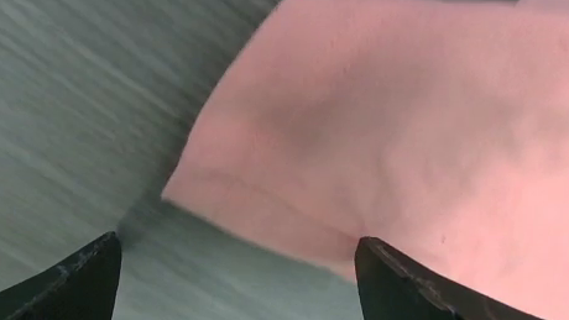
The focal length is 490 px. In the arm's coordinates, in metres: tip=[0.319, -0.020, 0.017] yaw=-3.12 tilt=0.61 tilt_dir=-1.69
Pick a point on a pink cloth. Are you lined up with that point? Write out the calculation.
Pink cloth: pixel (466, 131)
Spot straight below the gripper: (239, 242)
Offset right in the picture ≈ 0.070 m
Offset up in the picture ≈ 0.036 m
Picture right, in the arm's axes = (cos(yaw), sin(yaw)) = (cos(-3.12), sin(-3.12)) = (-1.000, -0.022)
Picture up, in the arm's axes = (-sin(yaw), cos(yaw)) = (0.022, -1.000)
Move = offset right · picture right + offset up · picture up = 0.070 · (-1.000, -0.022) + 0.036 · (0.022, -1.000) = (-0.069, -0.038) m
Goal = tip + move = (0.319, -0.020) + (-0.069, -0.038) = (0.250, -0.058) m
Distance to move = √((-0.069)² + (-0.038)²) = 0.079 m
Lined up (within 0.02 m)? 0.079 ≥ 0.02, so no
